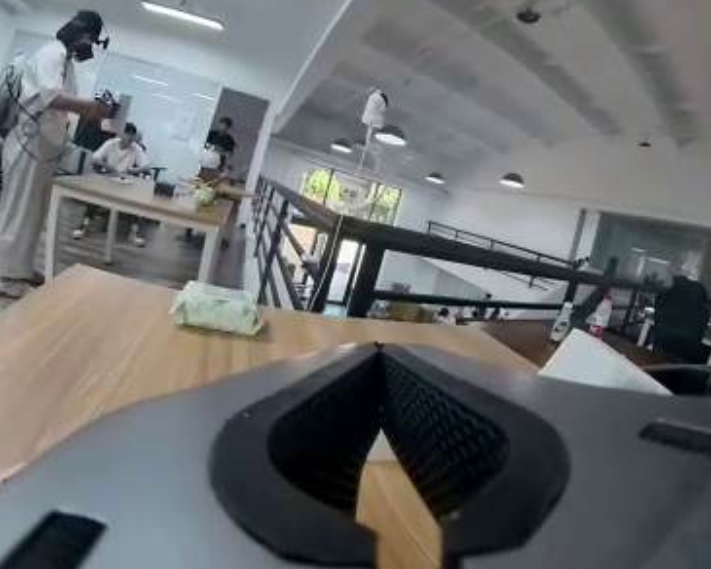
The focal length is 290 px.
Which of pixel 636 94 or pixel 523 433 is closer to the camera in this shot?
pixel 523 433

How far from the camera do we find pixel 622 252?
14.163 ft

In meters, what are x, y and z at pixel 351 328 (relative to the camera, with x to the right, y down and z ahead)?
(-0.010, 0.114, 0.785)

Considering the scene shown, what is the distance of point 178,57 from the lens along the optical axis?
3381mm

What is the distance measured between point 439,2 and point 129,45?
4.665 metres

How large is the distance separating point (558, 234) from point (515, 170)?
156.1cm

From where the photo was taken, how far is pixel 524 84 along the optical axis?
325.8 centimetres

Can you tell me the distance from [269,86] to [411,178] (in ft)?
11.473

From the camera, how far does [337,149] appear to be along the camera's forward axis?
5.512 m

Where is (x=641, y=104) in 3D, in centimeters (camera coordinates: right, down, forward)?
(420.9, -233.2, 258.7)

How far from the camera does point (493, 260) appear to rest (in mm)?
1125

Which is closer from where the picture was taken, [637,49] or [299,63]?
[637,49]

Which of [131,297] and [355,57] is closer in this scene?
[131,297]

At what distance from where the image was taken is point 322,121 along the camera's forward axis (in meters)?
5.456

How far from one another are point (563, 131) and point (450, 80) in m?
2.568

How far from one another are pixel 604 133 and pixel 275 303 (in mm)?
6007

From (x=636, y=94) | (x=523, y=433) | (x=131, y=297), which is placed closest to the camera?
(x=523, y=433)

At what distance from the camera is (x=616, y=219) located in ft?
14.173

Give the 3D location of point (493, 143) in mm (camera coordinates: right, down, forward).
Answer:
(2966, -2900, 5326)

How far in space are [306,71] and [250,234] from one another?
101.12 inches

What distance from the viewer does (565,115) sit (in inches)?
145.65

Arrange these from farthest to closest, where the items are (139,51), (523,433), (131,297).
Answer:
(139,51) → (131,297) → (523,433)

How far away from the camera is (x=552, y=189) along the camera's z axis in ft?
15.276
